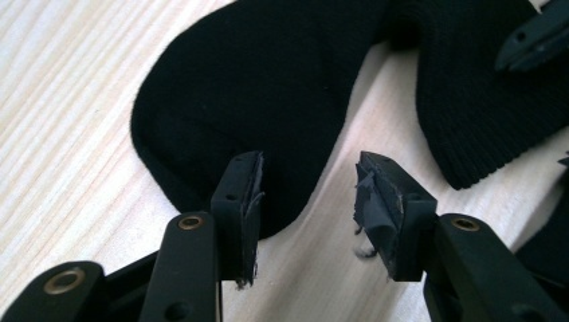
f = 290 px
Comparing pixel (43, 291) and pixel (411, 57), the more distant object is pixel (411, 57).
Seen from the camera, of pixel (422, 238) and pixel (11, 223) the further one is pixel (11, 223).
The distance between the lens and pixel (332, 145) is eleven centimetres.
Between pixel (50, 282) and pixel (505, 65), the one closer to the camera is pixel (50, 282).
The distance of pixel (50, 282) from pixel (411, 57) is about fourteen centimetres.
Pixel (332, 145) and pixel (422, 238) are five centimetres apart.
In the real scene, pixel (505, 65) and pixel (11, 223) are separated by twenty-one centimetres, point to point.
